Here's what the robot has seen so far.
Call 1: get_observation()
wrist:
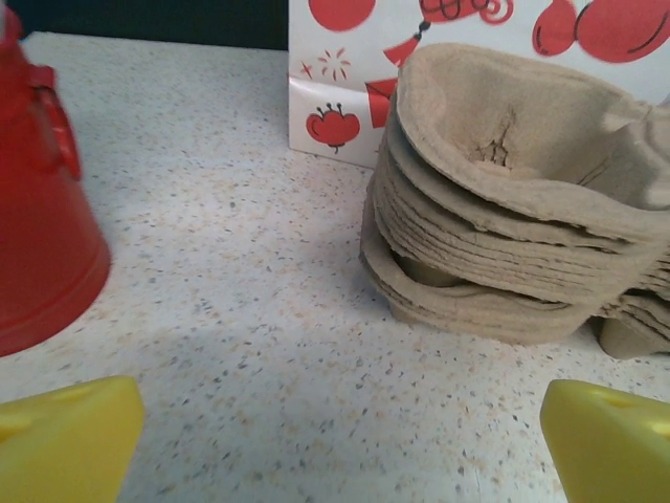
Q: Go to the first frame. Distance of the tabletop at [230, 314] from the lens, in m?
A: 0.20
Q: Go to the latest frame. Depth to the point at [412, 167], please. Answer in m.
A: 0.13
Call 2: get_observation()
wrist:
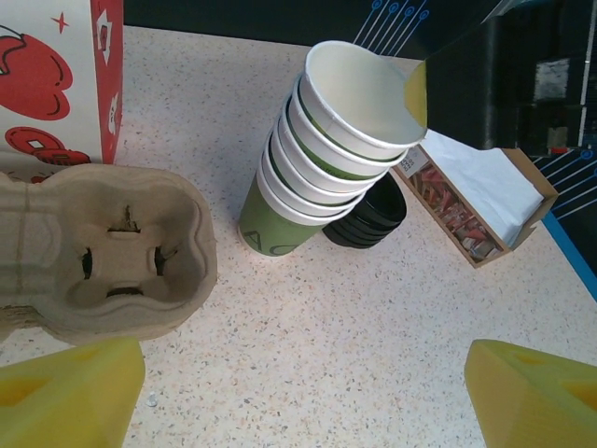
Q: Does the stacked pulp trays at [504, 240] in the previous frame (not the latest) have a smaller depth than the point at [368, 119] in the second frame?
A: yes
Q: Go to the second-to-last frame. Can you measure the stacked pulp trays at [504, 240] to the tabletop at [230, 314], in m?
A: 0.13
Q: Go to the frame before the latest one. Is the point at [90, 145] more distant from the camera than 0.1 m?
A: yes
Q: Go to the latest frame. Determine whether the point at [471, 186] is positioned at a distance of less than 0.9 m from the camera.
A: yes
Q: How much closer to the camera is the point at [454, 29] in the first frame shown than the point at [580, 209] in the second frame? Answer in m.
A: 0.41
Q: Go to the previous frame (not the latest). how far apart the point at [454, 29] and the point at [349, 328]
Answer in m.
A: 0.17
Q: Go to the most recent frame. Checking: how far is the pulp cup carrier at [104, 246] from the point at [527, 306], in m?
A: 0.52
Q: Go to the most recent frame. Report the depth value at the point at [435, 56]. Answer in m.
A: 0.19
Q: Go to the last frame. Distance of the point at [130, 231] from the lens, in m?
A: 0.27
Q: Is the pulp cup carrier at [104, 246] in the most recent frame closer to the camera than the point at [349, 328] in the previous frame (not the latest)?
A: no
